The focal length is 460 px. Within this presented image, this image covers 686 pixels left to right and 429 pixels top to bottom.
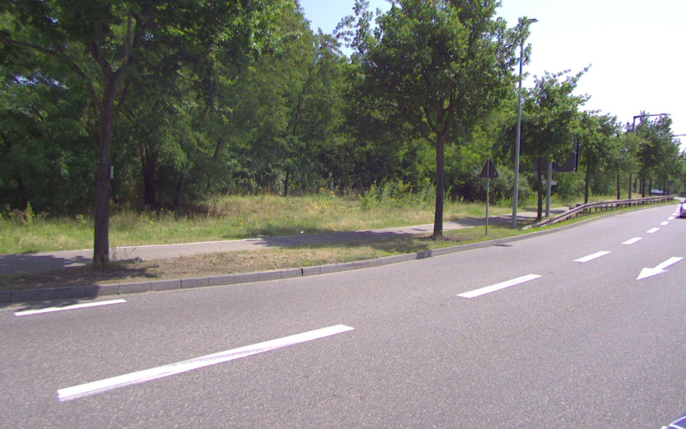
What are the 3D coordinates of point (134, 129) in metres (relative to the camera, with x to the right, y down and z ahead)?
(-8.08, -3.17, 17.38)

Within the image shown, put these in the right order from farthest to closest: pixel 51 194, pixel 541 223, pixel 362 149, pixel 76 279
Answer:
pixel 362 149 → pixel 541 223 → pixel 51 194 → pixel 76 279

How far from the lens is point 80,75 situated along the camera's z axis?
7467mm

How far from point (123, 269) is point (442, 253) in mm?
8379

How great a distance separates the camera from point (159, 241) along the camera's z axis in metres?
12.3

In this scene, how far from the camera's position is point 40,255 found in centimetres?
984

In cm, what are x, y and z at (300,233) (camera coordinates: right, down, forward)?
(-144, 61, 1551)

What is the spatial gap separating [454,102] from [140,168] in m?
13.4

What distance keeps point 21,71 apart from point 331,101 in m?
19.8

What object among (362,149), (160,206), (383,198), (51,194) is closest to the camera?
(51,194)

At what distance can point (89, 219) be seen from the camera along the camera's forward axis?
15.7m

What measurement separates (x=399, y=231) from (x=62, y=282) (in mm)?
11936

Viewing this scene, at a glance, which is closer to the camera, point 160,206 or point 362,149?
point 160,206

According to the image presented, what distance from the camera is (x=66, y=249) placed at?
1062cm

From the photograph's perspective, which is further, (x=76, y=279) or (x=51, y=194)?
(x=51, y=194)

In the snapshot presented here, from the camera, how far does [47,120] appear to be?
14.6m

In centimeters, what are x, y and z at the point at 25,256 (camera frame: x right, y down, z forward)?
(-687, 88, 963)

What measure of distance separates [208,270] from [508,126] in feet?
62.2

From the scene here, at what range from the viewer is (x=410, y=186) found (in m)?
32.3

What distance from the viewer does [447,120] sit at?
16.1 m

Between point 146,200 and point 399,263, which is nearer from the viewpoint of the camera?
point 399,263

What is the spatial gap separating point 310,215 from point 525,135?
424 inches

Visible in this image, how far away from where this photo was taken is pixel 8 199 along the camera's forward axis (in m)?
15.8
